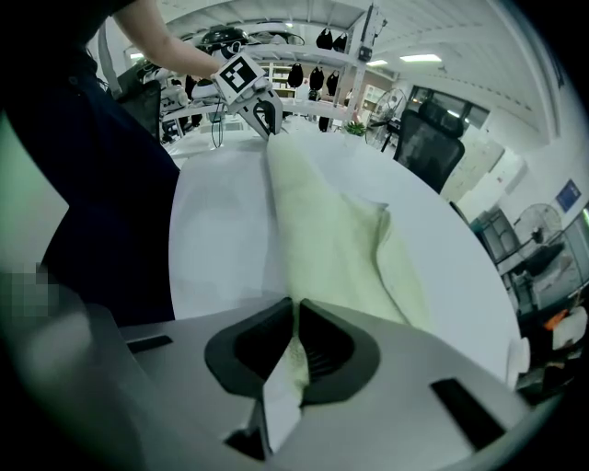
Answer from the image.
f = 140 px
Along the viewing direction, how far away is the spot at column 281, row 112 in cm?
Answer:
Approximately 25 cm
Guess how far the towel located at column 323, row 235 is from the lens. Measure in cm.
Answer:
Approximately 17 cm
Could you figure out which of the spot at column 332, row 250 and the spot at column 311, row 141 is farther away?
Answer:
The spot at column 311, row 141
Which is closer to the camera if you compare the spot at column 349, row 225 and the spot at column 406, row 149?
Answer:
The spot at column 349, row 225
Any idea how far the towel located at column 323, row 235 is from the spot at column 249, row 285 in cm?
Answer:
Approximately 10 cm
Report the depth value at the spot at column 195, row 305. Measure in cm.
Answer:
Approximately 12 cm
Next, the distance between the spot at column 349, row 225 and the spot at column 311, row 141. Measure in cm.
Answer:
Approximately 35 cm
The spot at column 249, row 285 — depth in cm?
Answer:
Approximately 14 cm
